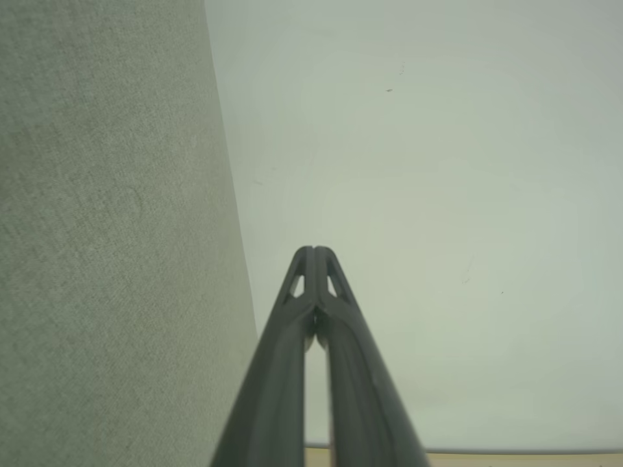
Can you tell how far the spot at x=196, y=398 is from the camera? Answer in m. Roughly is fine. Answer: About 0.31 meters
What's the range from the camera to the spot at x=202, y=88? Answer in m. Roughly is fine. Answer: About 0.33 meters
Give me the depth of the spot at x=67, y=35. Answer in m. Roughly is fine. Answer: About 0.15 meters
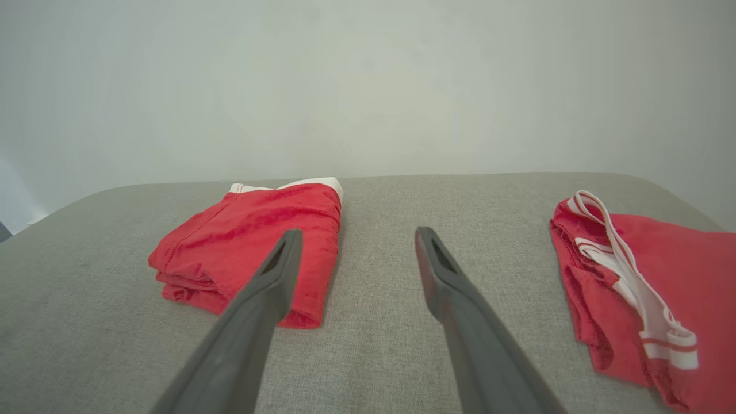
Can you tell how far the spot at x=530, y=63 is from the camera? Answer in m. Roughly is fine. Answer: About 0.48 meters
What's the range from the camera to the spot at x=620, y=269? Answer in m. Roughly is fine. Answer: About 0.21 meters
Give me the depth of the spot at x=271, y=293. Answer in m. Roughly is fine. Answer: About 0.08 meters
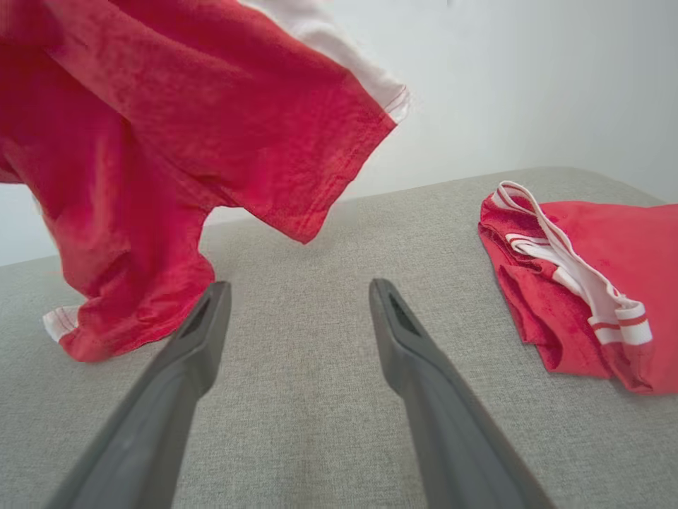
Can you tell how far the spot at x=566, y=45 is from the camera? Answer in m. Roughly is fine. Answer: About 0.55 meters
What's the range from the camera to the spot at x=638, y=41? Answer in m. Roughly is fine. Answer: About 0.56 meters
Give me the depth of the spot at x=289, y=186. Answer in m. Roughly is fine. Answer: About 0.26 meters
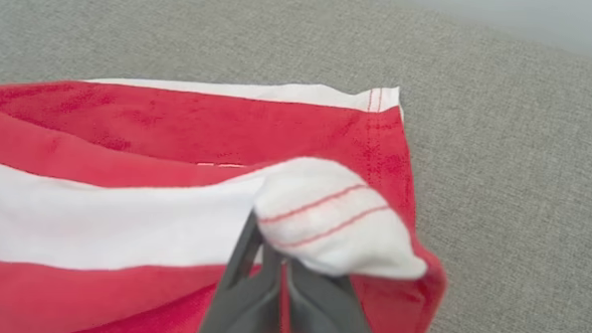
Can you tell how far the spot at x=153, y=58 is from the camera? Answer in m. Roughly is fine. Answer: About 0.30 meters
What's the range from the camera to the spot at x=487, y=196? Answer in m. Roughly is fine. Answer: About 0.23 meters
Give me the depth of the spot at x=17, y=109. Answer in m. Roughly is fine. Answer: About 0.27 meters
